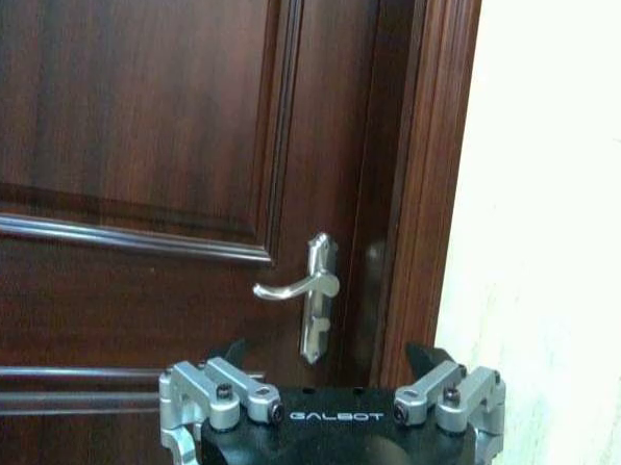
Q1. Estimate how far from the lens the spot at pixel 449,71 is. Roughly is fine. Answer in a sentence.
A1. In this image, the depth of the spot at pixel 449,71 is roughly 0.42 meters.

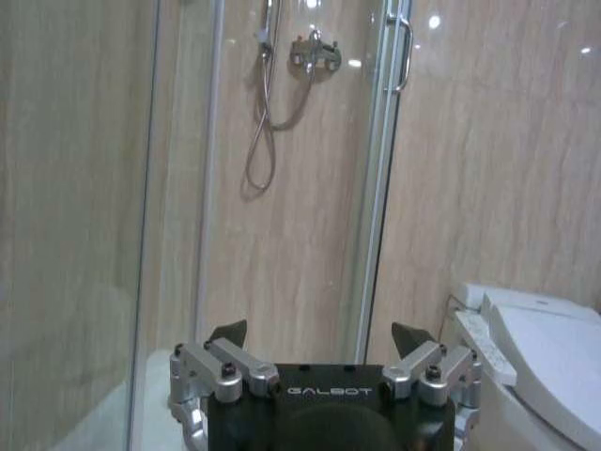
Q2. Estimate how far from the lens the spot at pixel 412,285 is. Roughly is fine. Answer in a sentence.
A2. In this image, the depth of the spot at pixel 412,285 is roughly 1.25 meters.

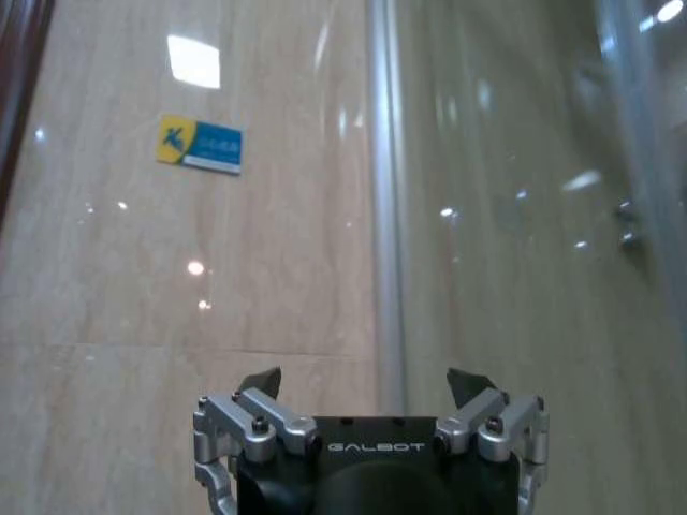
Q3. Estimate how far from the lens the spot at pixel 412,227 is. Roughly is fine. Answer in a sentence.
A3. In this image, the depth of the spot at pixel 412,227 is roughly 0.60 meters.

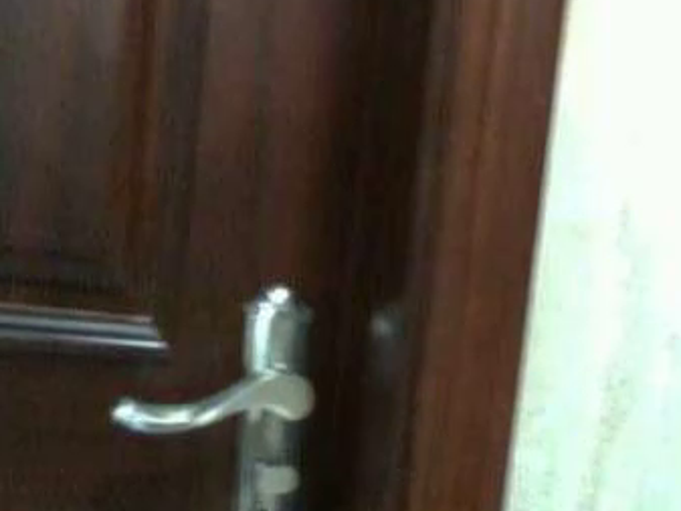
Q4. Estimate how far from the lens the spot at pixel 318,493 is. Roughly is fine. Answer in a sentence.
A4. In this image, the depth of the spot at pixel 318,493 is roughly 0.48 meters.

